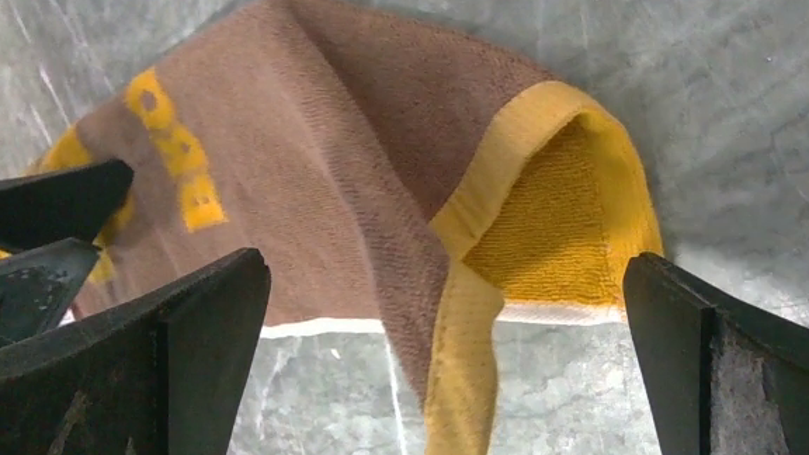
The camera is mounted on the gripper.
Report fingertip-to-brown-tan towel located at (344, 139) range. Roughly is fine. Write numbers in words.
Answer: two inches
